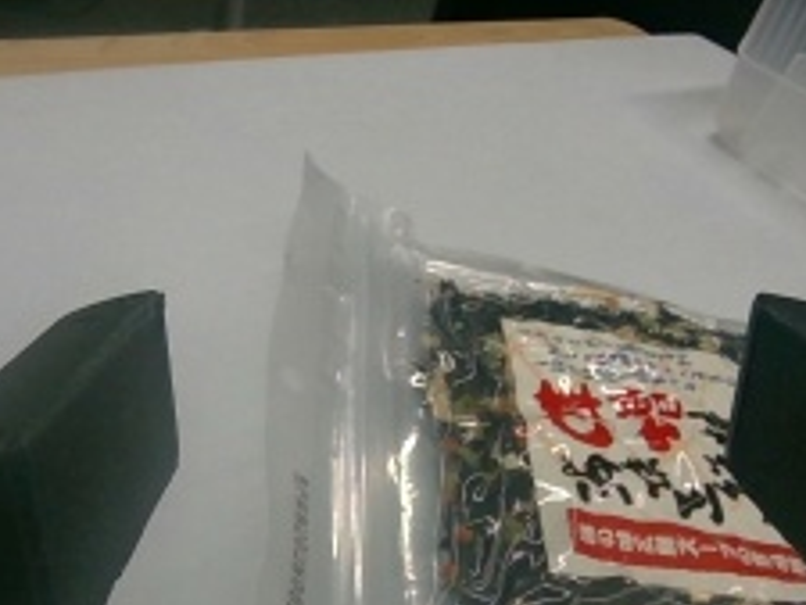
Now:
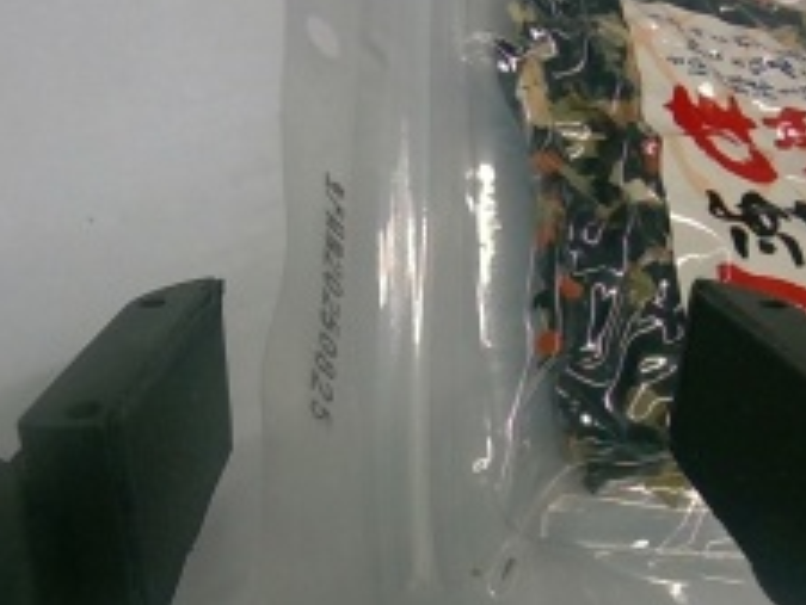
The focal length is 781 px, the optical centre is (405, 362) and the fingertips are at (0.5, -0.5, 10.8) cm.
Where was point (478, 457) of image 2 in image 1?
out of view
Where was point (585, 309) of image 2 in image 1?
[475, 548]
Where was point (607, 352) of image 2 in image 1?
[491, 576]
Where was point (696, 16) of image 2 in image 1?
[557, 327]
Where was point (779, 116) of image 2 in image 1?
[619, 394]
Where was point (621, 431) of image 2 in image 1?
out of view
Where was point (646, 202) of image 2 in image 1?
[516, 469]
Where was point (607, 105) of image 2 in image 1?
[490, 401]
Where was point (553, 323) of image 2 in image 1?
[452, 560]
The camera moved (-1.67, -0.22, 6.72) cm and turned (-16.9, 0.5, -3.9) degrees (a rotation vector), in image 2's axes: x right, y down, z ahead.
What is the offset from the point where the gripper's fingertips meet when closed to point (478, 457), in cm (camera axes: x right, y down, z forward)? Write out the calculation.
Match in image 1: out of view, so can't triangulate
Depth by eye ≈ 12.7 cm
Right of the camera = (x - centre x) × depth / focal length = (478 - 405) × 12.7 / 781 = 1.2 cm
Down from the camera = (y - centre y) × depth / focal length = (457 - 362) × 12.7 / 781 = 1.5 cm
From the fingertips = (right, down, depth) - fingertips = (1.2, 1.5, 12.7) - (0.5, -0.5, 10.8) = (0.7, 2.0, 1.9) cm
Is that point where the fingertips would close? no
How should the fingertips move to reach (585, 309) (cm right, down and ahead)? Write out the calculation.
Match in image 1: (475, 548)
Lens distortion: small
With the camera's turn undone = (475, 548) rotated by (16.9, -0.5, 3.9) degrees = (462, 318)
Parallax in x = 462 - 585 = -123 px
Pixels from centre = 462 - 405 = 57 px
Depth = (focal length × move right - pixels from centre × move ahead) / parallax = (781 × (-1.67) - 57 × 6.72) / (-123) = (-1304.27 - 383.04) / (-123) = -1687.31 / (-123) = 13.7 cm
Right of the camera = (x - centre x) × depth / focal length = (585 - 405) × 13.7 / 781 = 3.2 cm
Down from the camera = (y - centre y) × depth / focal length = (309 - 362) × 13.7 / 781 = -0.9 cm
From the fingertips = (right, down, depth) - fingertips = (3.2, -0.9, 13.7) - (0.5, -0.5, 10.8) = (2.7, -0.4, 2.9) cm
Is that point where the fingertips would close? no
